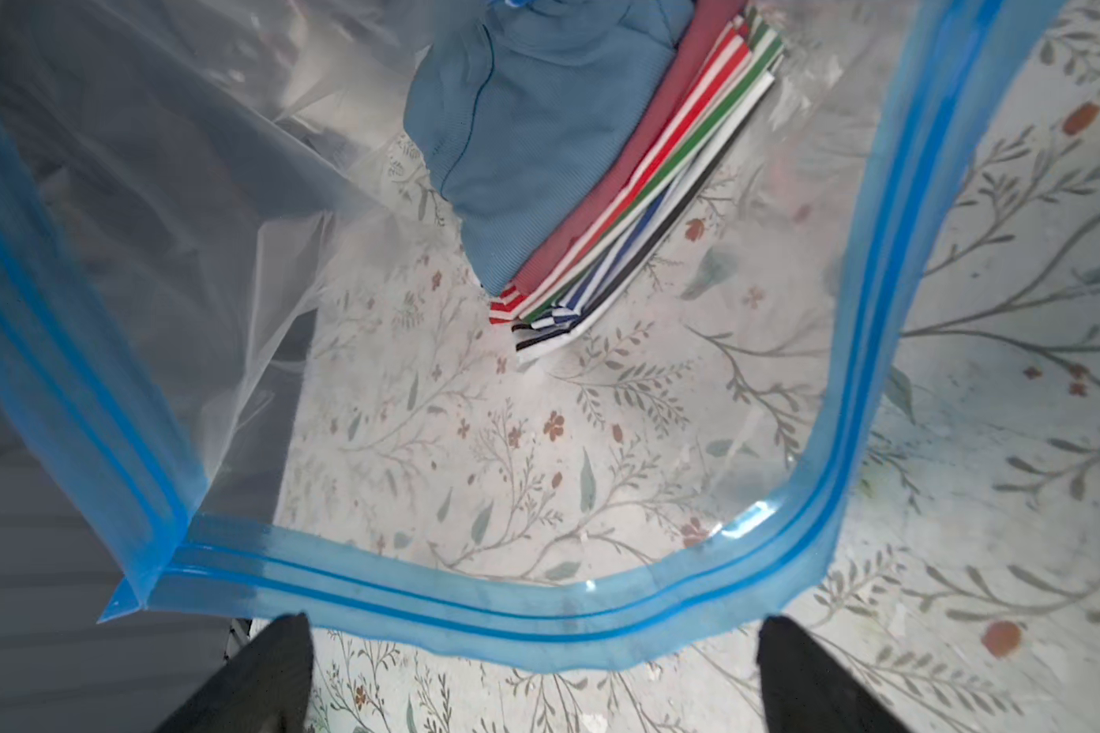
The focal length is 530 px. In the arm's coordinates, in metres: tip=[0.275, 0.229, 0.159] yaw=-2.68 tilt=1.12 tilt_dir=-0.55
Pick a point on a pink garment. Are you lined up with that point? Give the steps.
Pink garment: pixel (721, 5)
Spot straight below the gripper: (847, 621)
Gap right in the image ≈ 0.011 m, ignoring height (the point only appears left of the landing spot because of the viewpoint)
Gap up in the image ≈ 0.239 m
Image right, in the arm's axes = (cos(yaw), sin(yaw)) = (cos(-2.68), sin(-2.68)) = (-0.895, -0.445)
Image up, in the arm's axes = (-sin(yaw), cos(yaw)) = (0.445, -0.895)
Move = gap right × image right + gap up × image up = 0.011 × (-0.895, -0.445) + 0.239 × (0.445, -0.895) = (0.097, -0.219) m
New position = tip + move = (0.275, 0.229) + (0.097, -0.219) = (0.372, 0.010) m
Distance to move = √(0.097² + (-0.219)²) = 0.240 m
Lined up (within 0.02 m)? 0.240 ≥ 0.02, so no
